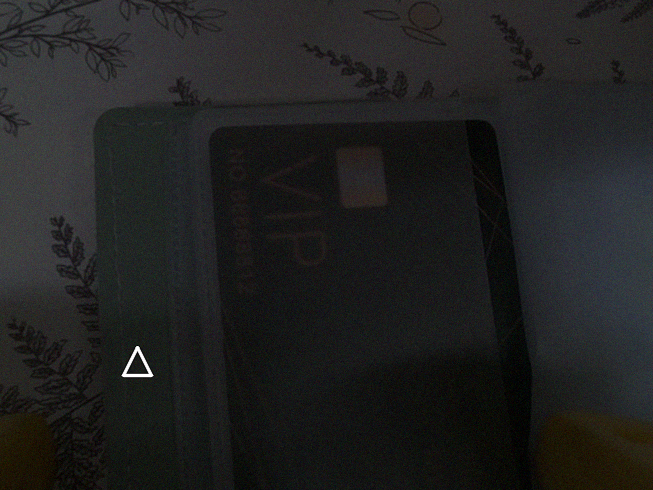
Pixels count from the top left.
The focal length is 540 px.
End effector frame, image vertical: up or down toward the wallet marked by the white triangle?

Up.

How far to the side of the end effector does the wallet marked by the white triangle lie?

Left: 0.031 metres.

